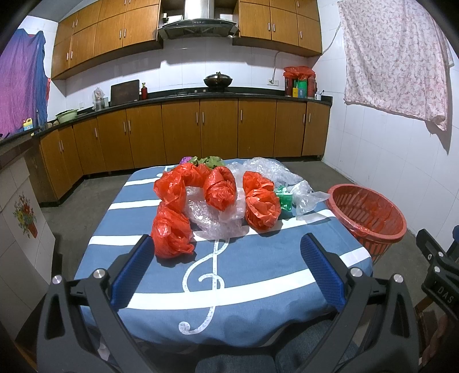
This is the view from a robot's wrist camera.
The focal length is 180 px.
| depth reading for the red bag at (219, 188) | 0.313 m. |
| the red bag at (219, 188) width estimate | 0.063 m. |
